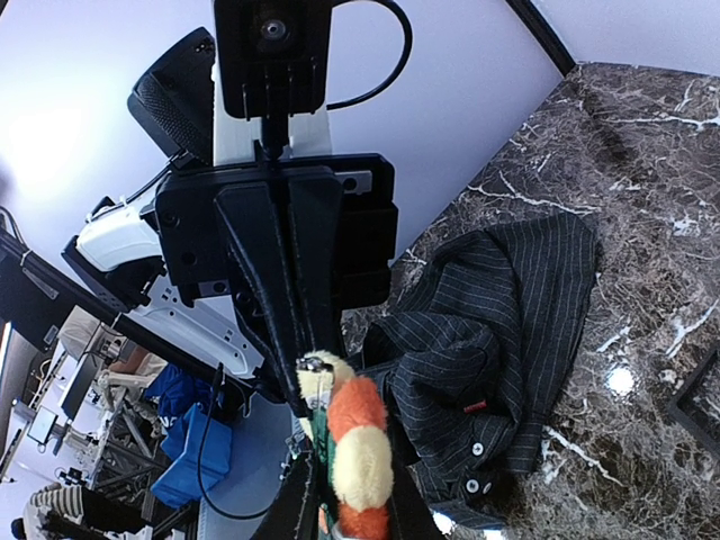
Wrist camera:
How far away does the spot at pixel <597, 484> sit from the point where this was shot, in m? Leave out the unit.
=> 0.239
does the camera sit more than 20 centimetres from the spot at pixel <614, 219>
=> yes
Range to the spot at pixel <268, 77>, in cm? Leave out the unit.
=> 10.9
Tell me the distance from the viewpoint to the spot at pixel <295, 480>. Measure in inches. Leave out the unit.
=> 3.0
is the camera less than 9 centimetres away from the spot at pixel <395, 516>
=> yes
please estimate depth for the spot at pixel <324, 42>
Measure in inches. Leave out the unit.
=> 4.1
